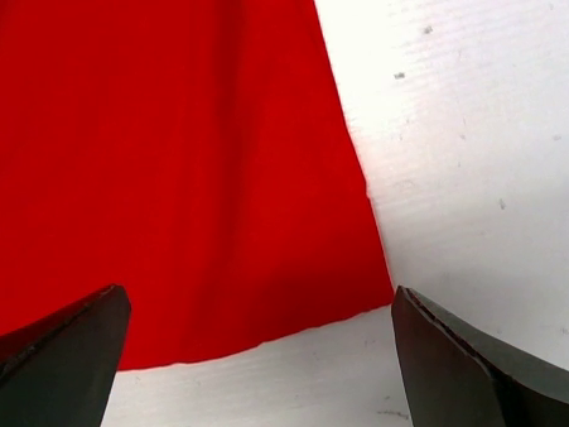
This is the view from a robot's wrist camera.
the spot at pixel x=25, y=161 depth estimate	24.6cm
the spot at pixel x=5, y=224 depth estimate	25.2cm
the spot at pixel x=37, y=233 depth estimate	25.0cm
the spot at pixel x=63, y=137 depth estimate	24.3cm
